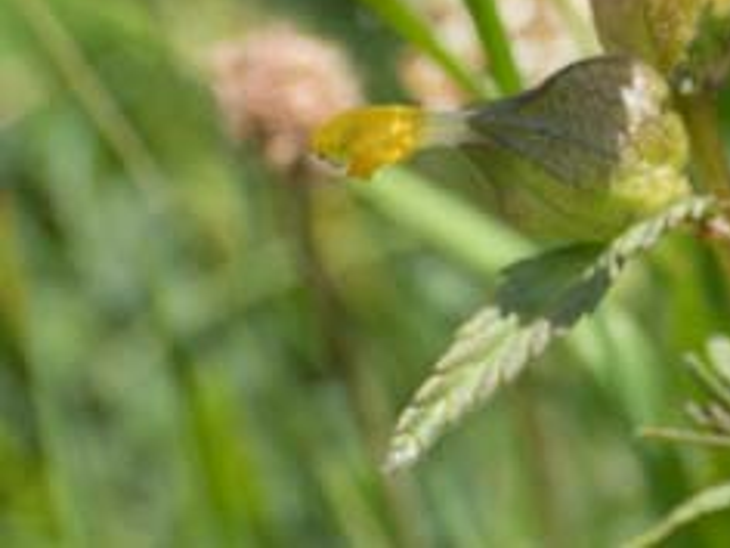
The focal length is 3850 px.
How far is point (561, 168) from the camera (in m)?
0.241
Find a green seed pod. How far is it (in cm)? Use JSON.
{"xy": [583, 150], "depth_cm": 24.0}
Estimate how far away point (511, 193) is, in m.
0.244
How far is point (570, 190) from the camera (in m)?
0.241
